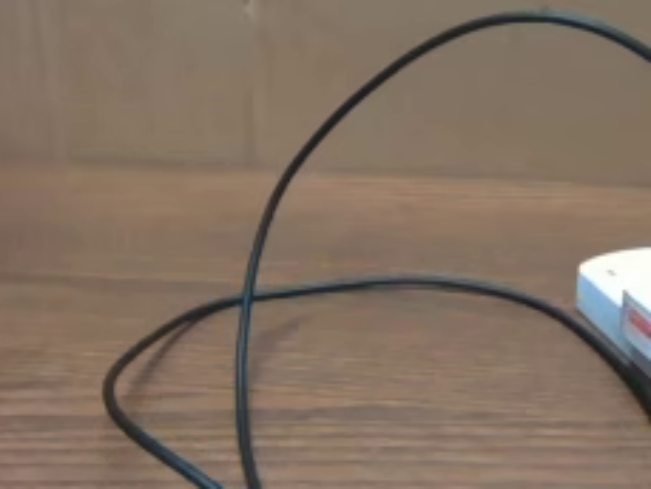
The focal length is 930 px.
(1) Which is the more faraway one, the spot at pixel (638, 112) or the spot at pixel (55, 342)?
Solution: Looks like the spot at pixel (638, 112).
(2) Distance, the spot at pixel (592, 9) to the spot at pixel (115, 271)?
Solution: Estimated: 13.0 inches.
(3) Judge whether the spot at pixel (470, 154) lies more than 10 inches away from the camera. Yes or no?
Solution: Yes
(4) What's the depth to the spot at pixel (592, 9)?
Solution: Roughly 22.2 inches.
